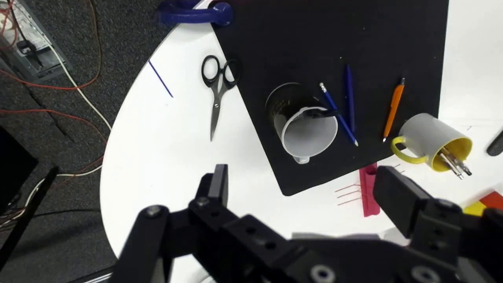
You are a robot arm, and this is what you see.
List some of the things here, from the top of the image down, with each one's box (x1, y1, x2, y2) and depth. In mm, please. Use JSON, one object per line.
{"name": "black desk mat", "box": [214, 0, 448, 195], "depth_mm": 465}
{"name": "blue telephone handset", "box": [156, 0, 233, 26], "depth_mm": 347}
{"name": "black scissors", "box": [201, 55, 242, 141], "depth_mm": 431}
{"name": "blue pen", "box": [345, 65, 356, 134], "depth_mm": 469}
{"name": "orange pen", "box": [383, 78, 405, 142], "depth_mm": 507}
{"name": "black and white cup", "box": [266, 83, 338, 164], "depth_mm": 458}
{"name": "white and yellow mug", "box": [391, 113, 472, 172], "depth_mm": 535}
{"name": "silver pen", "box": [442, 148, 472, 176], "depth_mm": 526}
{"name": "red plastic object", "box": [359, 163, 380, 217], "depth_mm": 608}
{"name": "red and yellow block", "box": [463, 191, 503, 216], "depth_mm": 773}
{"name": "red plastic object", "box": [480, 191, 503, 209], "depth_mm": 772}

